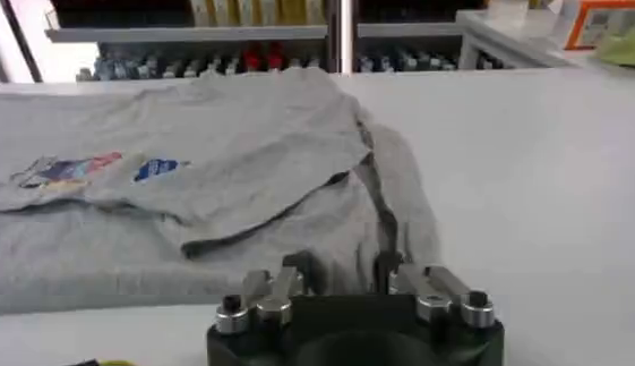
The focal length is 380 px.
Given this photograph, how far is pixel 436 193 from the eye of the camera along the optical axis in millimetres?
294

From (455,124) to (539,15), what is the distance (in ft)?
2.735

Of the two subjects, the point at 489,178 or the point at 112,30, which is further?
the point at 112,30

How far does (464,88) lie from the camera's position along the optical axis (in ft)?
1.625

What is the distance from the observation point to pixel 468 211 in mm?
273

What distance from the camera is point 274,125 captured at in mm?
395

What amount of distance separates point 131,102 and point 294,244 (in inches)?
13.47

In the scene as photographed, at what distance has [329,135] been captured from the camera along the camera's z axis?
0.348 m

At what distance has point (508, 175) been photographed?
314 mm

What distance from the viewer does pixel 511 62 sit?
0.832 meters

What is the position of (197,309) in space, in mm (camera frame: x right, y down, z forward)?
(-65, 69, 206)

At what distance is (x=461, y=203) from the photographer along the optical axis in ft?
0.924

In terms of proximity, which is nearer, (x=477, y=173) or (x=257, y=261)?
(x=257, y=261)

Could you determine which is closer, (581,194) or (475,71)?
(581,194)

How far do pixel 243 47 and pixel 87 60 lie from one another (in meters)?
0.970

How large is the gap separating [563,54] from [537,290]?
63.4 cm

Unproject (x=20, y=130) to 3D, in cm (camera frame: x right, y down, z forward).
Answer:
(-30.8, -5.4, 40.0)

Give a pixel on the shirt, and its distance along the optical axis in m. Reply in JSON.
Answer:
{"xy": [195, 161], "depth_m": 0.330}
